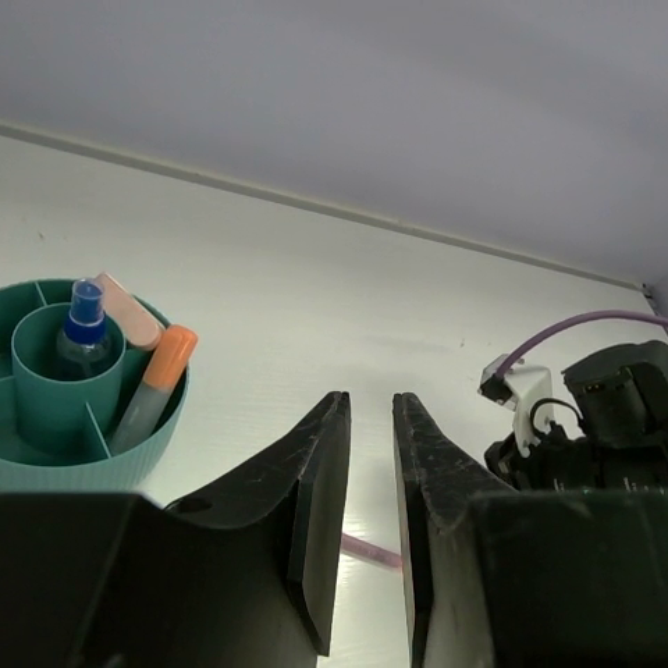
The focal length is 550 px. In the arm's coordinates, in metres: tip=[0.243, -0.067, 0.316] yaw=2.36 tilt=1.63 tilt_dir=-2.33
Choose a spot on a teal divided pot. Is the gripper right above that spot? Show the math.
Teal divided pot: pixel (22, 430)
Spot straight below the gripper: (190, 654)
Error right in the image ≈ -0.140 m
Error up in the image ≈ 0.107 m
Image right, in the arm's axes = (cos(yaw), sin(yaw)) = (cos(2.36), sin(2.36)) = (-0.710, 0.704)
Image up, in the arm's axes = (-sin(yaw), cos(yaw)) = (-0.704, -0.710)
Move = error right × image right + error up × image up = -0.140 × (-0.710, 0.704) + 0.107 × (-0.704, -0.710) = (0.024, -0.175) m
Target = tip + move = (0.243, -0.067) + (0.024, -0.175) = (0.267, -0.242) m
Length of the move = √(0.024² + (-0.175)²) = 0.177 m
Lined up (within 0.02 m)? 0.177 ≥ 0.02, so no
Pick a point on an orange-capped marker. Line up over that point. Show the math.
Orange-capped marker: pixel (178, 341)
Spot straight below the gripper: (190, 654)
Error right in the image ≈ -0.063 m
Error up in the image ≈ 0.161 m
Image right, in the arm's axes = (cos(yaw), sin(yaw)) = (cos(2.36), sin(2.36)) = (-0.710, 0.704)
Image up, in the arm's axes = (-sin(yaw), cos(yaw)) = (-0.704, -0.710)
Move = error right × image right + error up × image up = -0.063 × (-0.710, 0.704) + 0.161 × (-0.704, -0.710) = (-0.069, -0.159) m
Target = tip + move = (0.243, -0.067) + (-0.069, -0.159) = (0.174, -0.226) m
Length of the move = √((-0.069)² + (-0.159)²) = 0.173 m
Lined up before moving (within 0.02 m)? 0.173 ≥ 0.02, so no
